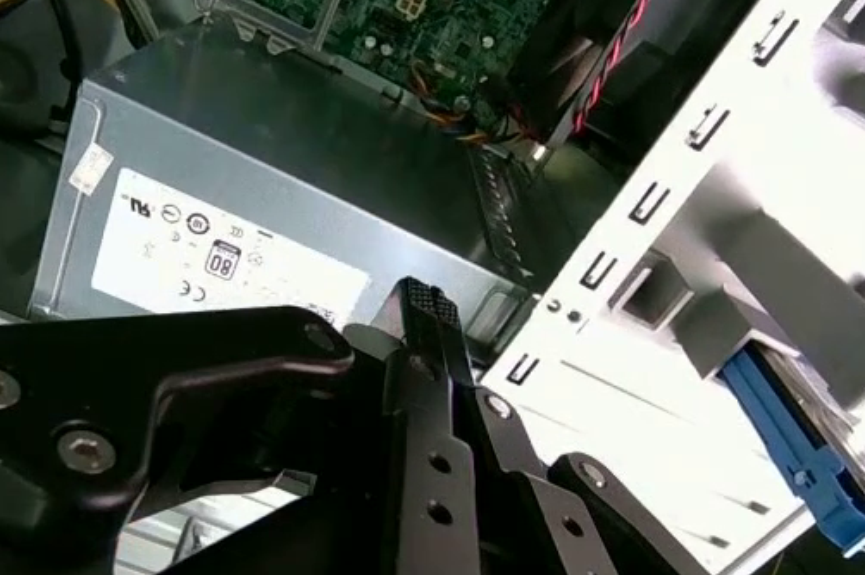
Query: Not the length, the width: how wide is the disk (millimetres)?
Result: 22
